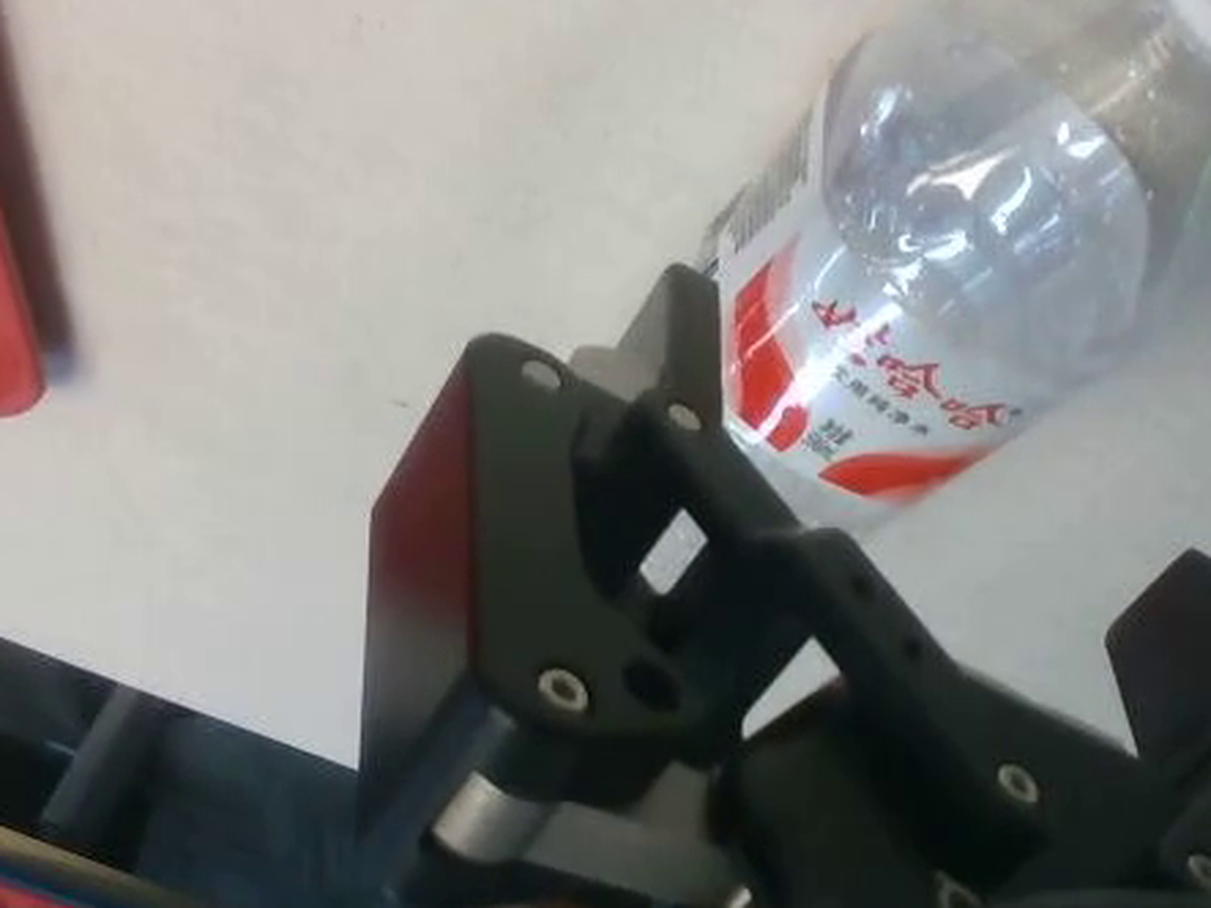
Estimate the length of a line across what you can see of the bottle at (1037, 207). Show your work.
True span ≈ 6.0 cm
Edge pixels: (849, 58), (1144, 293)
Apparent span = √((1144 - 849)² + (293 - 58)²) = 377 px
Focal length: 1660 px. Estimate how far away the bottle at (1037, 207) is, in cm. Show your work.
Depth = focal length × true span / apparent span = 1660 × 6.0 / 377 = 26.4 cm
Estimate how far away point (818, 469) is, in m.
0.294
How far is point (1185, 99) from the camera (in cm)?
23.0
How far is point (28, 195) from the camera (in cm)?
41.1
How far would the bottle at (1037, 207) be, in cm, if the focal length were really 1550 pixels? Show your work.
Depth = focal length × true span / apparent span = 1550 × 6.0 / 377 = 24.7 cm
